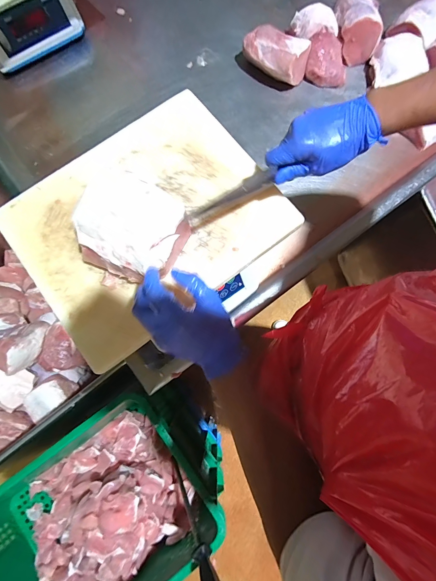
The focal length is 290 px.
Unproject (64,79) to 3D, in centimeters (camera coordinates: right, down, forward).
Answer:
(-38.6, -53.3, 77.9)

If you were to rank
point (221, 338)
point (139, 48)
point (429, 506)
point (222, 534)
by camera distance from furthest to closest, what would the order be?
point (139, 48), point (222, 534), point (221, 338), point (429, 506)

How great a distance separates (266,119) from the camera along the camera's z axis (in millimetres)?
722

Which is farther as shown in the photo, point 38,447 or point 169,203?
point 38,447

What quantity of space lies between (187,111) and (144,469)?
32.52 inches

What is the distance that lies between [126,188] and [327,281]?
4.054ft

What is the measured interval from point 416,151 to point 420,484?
781 mm

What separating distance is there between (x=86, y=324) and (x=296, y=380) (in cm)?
30.1

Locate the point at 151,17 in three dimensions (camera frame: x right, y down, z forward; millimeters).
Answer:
(-178, -736, 829)

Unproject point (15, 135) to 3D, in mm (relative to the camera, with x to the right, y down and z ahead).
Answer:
(-480, -369, 732)

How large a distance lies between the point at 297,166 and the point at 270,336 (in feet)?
0.748

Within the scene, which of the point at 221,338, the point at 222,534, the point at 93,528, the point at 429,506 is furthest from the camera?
the point at 93,528

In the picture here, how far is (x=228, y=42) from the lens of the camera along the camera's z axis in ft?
2.564

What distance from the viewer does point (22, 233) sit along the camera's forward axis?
45.9cm

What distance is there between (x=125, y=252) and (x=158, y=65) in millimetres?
676

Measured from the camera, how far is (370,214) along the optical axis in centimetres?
63.0

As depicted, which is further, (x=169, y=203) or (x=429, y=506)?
(x=169, y=203)

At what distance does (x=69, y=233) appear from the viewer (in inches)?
18.06

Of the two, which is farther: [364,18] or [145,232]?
[364,18]

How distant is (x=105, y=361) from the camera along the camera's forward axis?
1.333ft

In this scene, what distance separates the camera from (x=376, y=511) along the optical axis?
0.160 meters

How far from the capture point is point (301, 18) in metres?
0.734

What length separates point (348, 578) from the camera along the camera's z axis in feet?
0.675
